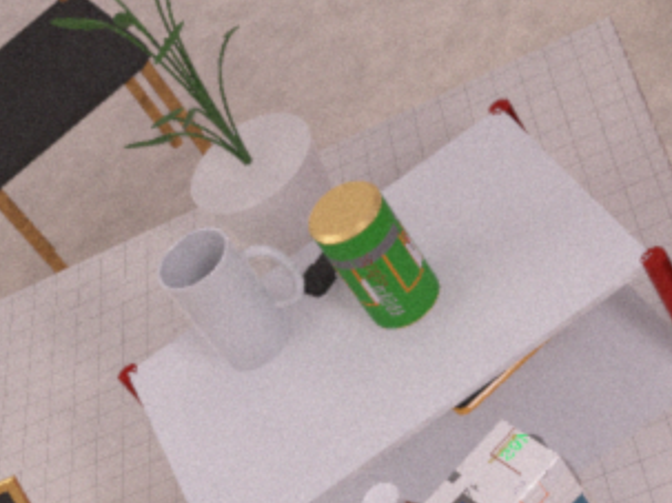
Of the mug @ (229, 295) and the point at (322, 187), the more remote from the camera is the point at (322, 187).
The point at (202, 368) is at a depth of one hundred forty-two centimetres.
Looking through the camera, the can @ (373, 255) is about one hundred twenty-eight centimetres away.
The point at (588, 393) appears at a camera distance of one hundred forty centimetres.
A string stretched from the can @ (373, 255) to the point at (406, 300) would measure six centimetres.
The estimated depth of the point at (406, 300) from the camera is one hundred thirty-one centimetres.
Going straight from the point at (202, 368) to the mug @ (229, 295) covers eleven centimetres.
